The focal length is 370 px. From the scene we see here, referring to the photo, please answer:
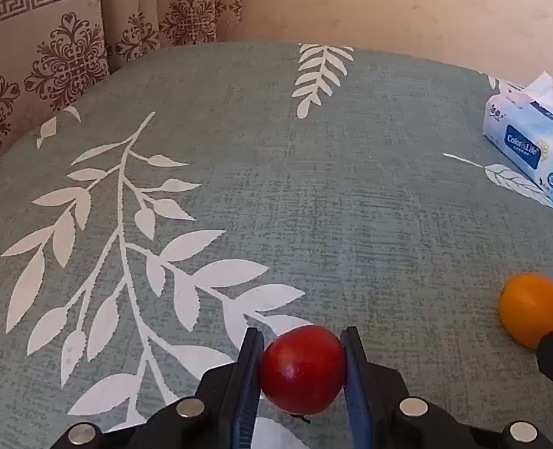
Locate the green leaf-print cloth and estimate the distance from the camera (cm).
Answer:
[306, 186], 24.2 cm

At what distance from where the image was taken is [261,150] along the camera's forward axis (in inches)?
10.81

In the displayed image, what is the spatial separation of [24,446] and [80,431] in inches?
3.89

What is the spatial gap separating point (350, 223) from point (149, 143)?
0.177 metres

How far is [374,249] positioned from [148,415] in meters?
0.146

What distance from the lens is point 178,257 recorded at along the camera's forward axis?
0.643 ft

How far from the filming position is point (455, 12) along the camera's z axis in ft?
2.657

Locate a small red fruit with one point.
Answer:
(303, 370)

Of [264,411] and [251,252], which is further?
[251,252]

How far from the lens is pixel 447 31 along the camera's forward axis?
0.848m

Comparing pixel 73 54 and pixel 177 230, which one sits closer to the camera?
pixel 177 230

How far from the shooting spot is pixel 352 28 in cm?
91.0

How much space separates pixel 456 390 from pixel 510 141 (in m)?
0.247

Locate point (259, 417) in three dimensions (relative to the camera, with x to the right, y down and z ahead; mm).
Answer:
(-8, 77, 132)

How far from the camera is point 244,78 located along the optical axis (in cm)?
37.8

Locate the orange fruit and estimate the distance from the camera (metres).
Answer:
(535, 309), 0.138 metres

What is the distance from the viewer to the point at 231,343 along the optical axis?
0.520ft

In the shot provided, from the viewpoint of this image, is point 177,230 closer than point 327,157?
Yes

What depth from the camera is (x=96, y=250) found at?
0.641 feet

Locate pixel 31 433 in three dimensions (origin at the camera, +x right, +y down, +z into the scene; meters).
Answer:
(-0.112, 0.090, 0.115)
